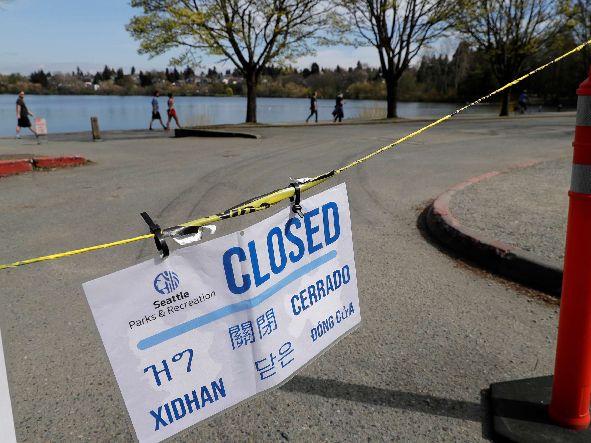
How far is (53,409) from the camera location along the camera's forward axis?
8.31ft

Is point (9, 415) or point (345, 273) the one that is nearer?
point (9, 415)

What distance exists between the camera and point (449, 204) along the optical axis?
600 centimetres

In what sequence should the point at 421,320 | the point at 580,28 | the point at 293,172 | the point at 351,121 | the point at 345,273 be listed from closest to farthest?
1. the point at 345,273
2. the point at 421,320
3. the point at 293,172
4. the point at 351,121
5. the point at 580,28

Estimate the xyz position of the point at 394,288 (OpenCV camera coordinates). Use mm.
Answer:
(865, 586, 4010)

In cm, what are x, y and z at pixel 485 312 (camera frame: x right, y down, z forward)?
(149, 71, 359)

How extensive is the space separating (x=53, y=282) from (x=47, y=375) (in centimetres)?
158

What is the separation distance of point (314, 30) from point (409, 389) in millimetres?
25533

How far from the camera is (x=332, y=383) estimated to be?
274 centimetres

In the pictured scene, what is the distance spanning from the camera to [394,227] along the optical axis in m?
5.74

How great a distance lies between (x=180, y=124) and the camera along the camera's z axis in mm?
25068

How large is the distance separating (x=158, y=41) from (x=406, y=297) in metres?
21.5

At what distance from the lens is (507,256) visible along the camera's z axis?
4253 mm

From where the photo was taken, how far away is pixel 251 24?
2360 centimetres

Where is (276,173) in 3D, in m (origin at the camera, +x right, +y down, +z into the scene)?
(-0.38, -0.97, 9.41)

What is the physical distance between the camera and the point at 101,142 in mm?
16685

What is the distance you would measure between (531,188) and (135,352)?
6.88 meters

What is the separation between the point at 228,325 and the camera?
1.63 metres

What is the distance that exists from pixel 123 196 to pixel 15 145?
10.8 metres

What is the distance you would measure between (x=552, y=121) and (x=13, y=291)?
1079 inches

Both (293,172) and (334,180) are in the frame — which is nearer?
(334,180)

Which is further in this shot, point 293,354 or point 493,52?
point 493,52

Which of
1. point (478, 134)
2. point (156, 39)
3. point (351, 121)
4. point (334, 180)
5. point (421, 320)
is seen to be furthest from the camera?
point (351, 121)
